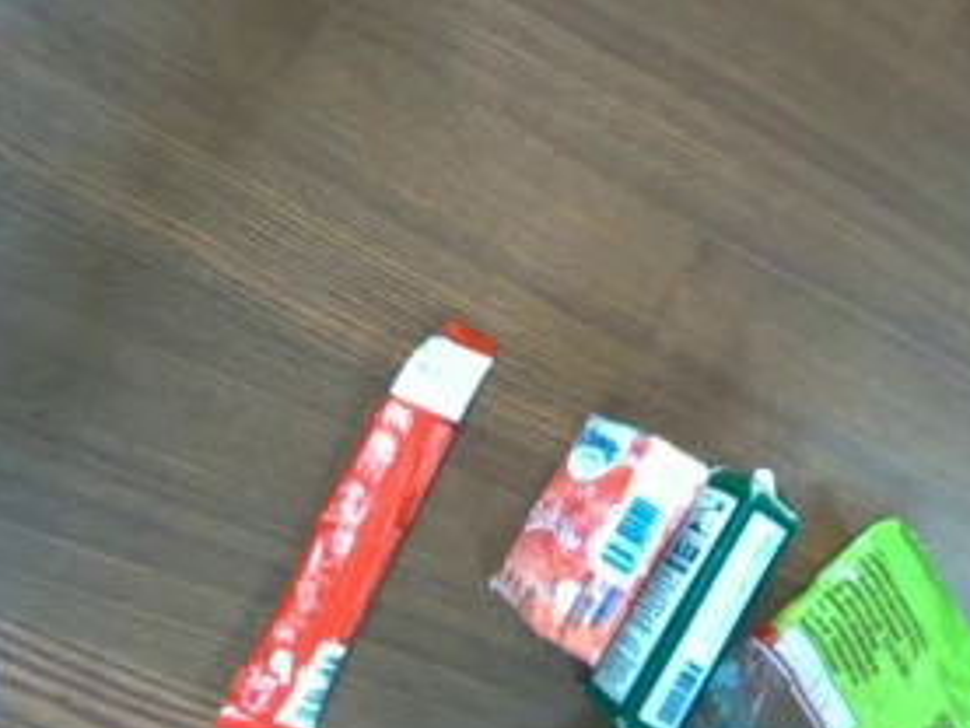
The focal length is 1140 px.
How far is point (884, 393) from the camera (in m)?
0.464
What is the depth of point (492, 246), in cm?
40.8
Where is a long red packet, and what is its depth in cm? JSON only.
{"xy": [278, 698], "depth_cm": 37.4}
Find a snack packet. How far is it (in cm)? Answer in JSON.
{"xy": [618, 495], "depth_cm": 37.0}
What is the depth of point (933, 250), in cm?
47.3
